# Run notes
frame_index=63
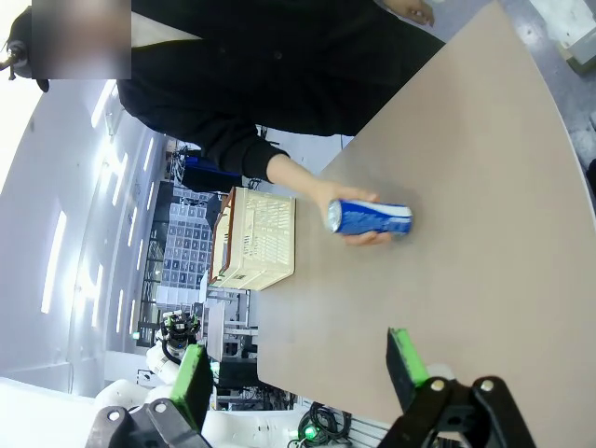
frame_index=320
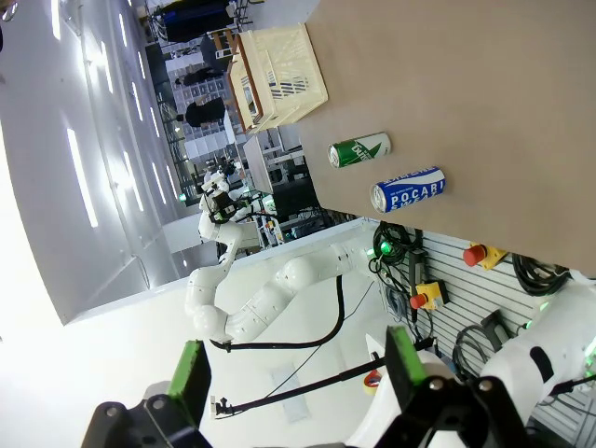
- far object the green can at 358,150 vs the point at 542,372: green can at 358,150
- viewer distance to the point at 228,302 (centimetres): 159
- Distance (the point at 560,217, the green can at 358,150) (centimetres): 41
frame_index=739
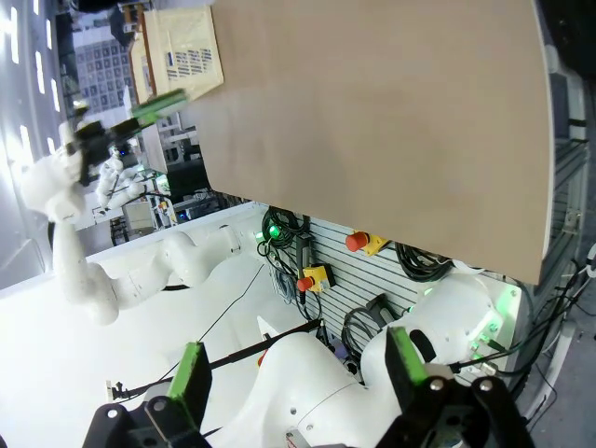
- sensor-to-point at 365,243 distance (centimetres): 70
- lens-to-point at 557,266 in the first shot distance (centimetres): 29
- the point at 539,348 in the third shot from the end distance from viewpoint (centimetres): 30
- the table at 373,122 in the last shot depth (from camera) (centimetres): 51
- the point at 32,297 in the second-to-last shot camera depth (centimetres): 158
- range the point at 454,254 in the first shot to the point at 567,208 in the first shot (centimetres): 19
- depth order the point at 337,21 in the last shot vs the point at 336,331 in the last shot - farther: point at 336,331 in the last shot
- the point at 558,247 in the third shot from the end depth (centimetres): 30
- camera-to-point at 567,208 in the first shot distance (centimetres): 29
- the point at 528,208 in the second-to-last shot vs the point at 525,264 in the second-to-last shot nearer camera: point at 528,208 in the second-to-last shot
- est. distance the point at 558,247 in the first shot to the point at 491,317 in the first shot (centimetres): 13
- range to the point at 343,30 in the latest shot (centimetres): 48
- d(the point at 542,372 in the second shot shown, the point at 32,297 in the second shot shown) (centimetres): 226
